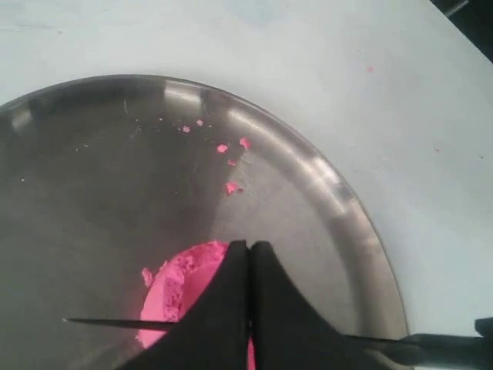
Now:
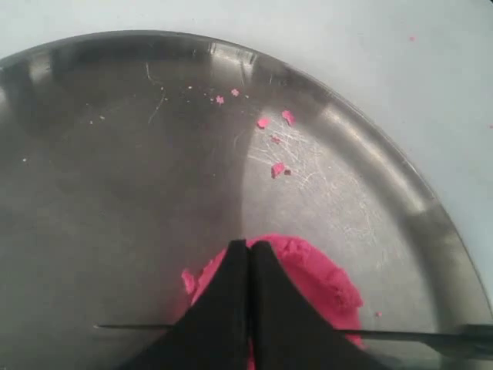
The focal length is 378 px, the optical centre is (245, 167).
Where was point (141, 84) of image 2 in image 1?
[119, 118]
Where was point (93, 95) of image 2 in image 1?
[79, 129]
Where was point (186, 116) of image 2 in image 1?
[156, 143]
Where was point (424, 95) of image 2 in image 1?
[368, 119]
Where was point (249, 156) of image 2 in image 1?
[208, 176]
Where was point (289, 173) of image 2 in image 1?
[241, 191]
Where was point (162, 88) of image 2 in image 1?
[136, 120]
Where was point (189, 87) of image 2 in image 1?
[160, 119]
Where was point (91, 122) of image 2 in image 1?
[76, 149]
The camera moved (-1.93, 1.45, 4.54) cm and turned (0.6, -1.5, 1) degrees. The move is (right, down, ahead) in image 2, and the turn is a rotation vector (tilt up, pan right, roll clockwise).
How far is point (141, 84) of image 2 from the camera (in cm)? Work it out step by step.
In image 1: (119, 118)
Lens distortion: small
Without the rotation = (119, 118) rotated by (-0.6, 1.5, -1) degrees = (129, 125)
Parallax in y = 125 − 84 = 41 px
Pixels from centre = 125 − 167 = -42 px
Depth = (focal length × move down − pixels from centre × move ahead) / parallax = (378 × 1.45 − (-42) × 4.54) / 41 = (548.1 − (-190.68)) / 41 = 738.78 / 41 = 18.0 cm
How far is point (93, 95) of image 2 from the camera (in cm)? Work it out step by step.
In image 1: (79, 129)
Lens distortion: small
Without the rotation = (79, 129) rotated by (-0.6, 1.5, -1) degrees = (90, 136)
Parallax in y = 136 − 95 = 41 px
Pixels from centre = 136 − 167 = -31 px
Depth = (focal length × move down − pixels from centre × move ahead) / parallax = (378 × 1.45 − (-31) × 4.54) / 41 = (548.1 − (-140.74)) / 41 = 688.84 / 41 = 16.8 cm
